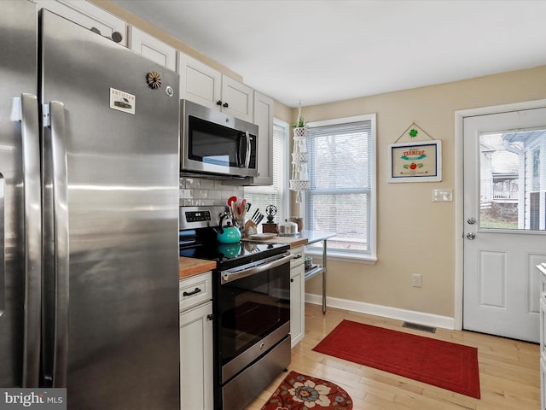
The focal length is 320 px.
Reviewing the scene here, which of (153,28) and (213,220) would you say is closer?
(153,28)

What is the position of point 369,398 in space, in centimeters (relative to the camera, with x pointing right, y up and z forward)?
(62, -123, 201)

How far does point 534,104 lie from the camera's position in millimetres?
2738

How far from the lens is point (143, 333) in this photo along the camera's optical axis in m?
1.17

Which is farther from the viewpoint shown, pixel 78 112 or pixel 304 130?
pixel 304 130

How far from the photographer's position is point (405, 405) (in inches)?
76.5

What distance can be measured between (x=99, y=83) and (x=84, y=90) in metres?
0.06

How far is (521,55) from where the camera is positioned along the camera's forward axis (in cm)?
252

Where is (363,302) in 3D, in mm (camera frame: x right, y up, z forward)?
(1008, -1094, 3531)

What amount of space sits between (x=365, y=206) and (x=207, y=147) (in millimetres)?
2188

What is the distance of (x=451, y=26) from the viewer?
211 cm

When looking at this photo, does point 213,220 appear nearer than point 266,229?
Yes

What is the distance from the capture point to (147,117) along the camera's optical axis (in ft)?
3.81

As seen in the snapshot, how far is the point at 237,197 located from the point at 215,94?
3.27 feet

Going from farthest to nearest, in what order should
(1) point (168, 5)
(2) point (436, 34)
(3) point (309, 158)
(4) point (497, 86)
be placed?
(3) point (309, 158) → (4) point (497, 86) → (2) point (436, 34) → (1) point (168, 5)

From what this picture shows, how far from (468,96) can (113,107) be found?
3.17 meters

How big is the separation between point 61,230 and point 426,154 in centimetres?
319

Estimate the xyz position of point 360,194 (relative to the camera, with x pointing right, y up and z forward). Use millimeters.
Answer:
(1002, 122, 3613)

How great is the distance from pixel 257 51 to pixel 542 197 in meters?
2.70

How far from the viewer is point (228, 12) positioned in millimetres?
1950

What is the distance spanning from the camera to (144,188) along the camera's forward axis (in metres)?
1.15

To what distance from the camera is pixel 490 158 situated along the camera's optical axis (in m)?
2.93

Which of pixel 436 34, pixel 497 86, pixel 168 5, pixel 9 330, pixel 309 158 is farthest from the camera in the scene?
pixel 309 158
